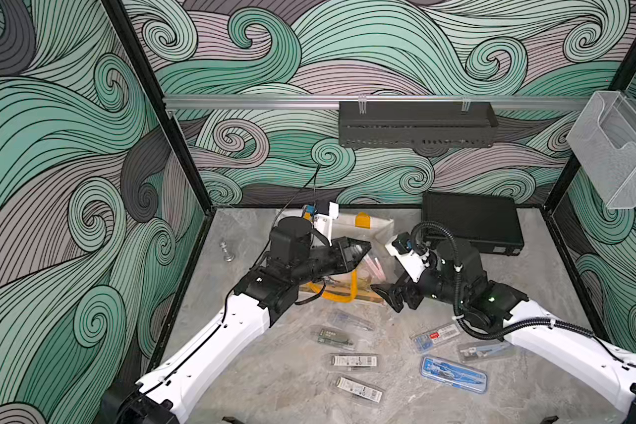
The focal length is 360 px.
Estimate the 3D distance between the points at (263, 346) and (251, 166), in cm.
56.4
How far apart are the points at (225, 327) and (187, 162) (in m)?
0.783
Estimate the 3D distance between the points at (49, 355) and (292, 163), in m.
0.762
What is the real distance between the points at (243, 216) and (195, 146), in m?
0.260
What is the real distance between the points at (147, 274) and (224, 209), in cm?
36.7
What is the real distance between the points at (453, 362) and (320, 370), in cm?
32.7
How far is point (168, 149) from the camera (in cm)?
104.2
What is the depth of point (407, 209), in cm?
122.8
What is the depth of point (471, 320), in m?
0.589
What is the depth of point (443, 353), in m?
0.906
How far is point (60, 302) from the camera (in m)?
0.676
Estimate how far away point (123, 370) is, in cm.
84.7
